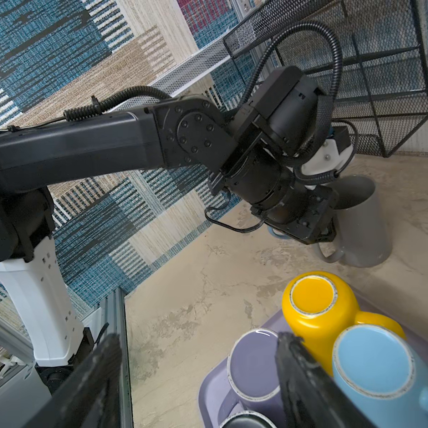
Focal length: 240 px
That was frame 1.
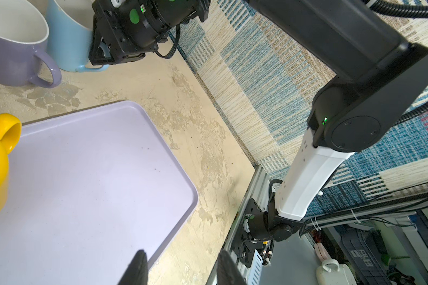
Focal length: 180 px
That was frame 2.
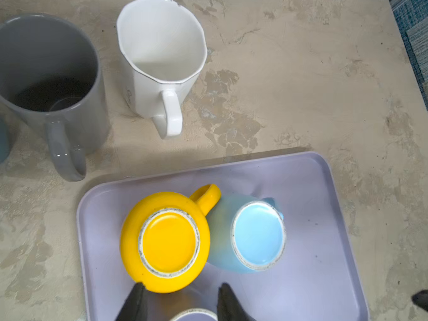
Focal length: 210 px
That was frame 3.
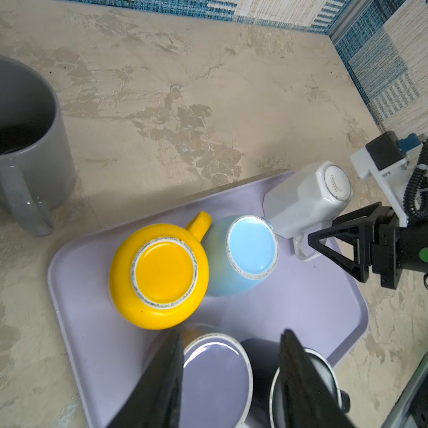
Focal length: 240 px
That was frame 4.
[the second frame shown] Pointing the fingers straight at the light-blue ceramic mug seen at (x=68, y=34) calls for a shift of 181 mm left and 120 mm up.
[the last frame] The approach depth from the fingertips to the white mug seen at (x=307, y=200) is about 205 mm.
